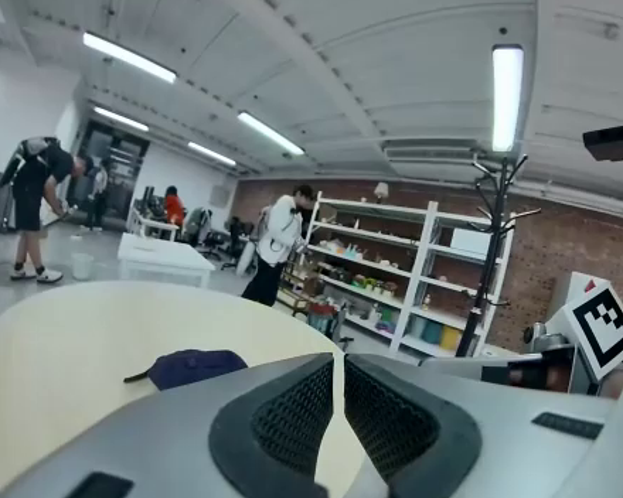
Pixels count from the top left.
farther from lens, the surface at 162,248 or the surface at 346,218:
The surface at 346,218.
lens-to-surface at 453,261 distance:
2.7 m.
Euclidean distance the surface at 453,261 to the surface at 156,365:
3.3 m.
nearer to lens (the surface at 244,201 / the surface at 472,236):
The surface at 472,236.
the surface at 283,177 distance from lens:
5.4 m.
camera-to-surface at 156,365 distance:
0.3 m.
